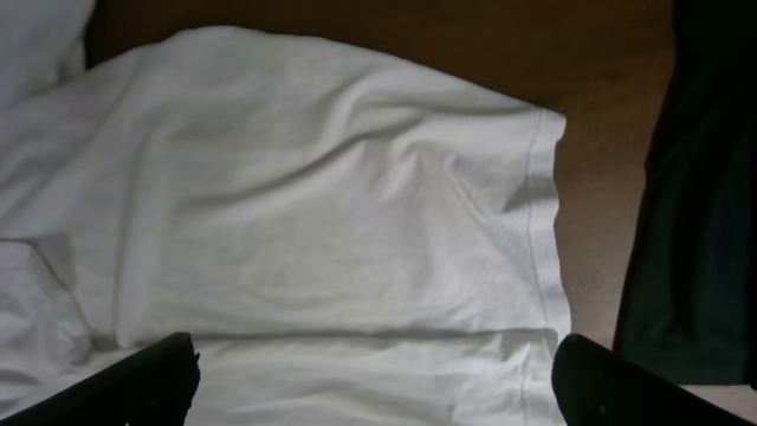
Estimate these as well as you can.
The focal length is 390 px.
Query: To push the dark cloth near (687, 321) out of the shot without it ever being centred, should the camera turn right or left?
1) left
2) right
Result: 1
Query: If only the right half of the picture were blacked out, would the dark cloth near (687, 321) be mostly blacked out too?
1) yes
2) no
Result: 1
